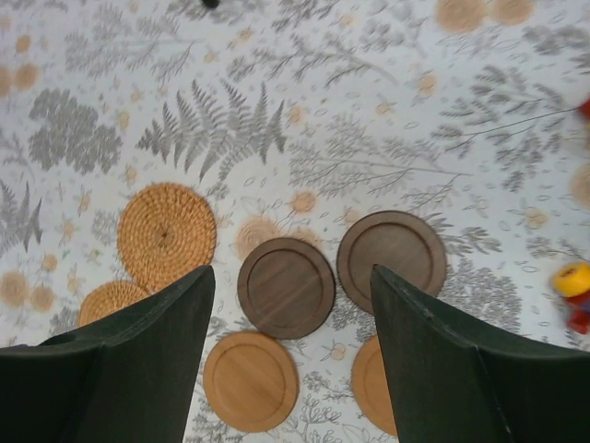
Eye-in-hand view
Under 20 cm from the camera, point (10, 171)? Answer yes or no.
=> No.
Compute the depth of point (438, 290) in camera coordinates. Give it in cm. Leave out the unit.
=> 29.2
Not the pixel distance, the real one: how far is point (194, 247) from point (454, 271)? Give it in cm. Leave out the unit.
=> 23.2
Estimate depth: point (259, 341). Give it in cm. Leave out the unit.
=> 32.5
